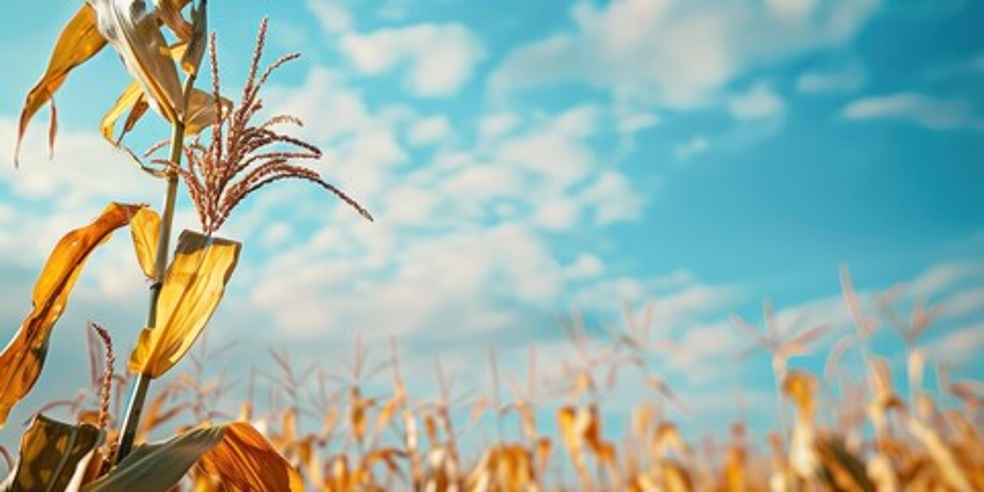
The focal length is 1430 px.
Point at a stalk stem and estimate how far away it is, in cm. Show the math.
Location: (154, 290)
Edge pixels: (117, 462), (179, 121)
Size in the image = √((179 − 117)² + (462 − 121)²) = 347 px
Physical size ≈ 49.7 cm
Depth = focal length × physical size / size in the image = 1430 × 49.7 / 347 = 204.8 cm
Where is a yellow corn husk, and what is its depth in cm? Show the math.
Location: (185, 302)
Edge pixels: (146, 374), (218, 238)
Size in the image = √((218 − 146)² + (374 − 238)²) = 154 px
Physical size ≈ 22.1 cm
Depth = focal length × physical size / size in the image = 1430 × 22.1 / 154 = 205.2 cm
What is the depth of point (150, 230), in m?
2.126
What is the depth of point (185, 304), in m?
2.065
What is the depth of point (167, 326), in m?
2.059
